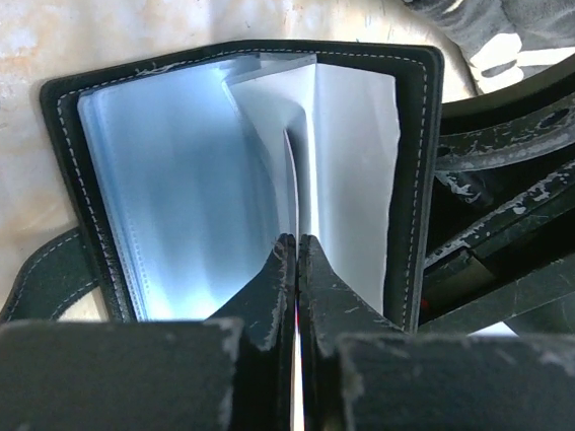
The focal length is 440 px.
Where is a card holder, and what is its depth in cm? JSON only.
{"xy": [257, 157], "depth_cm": 16.2}
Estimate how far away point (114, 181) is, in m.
0.133
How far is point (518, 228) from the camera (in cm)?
12.0
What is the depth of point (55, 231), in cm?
12.2
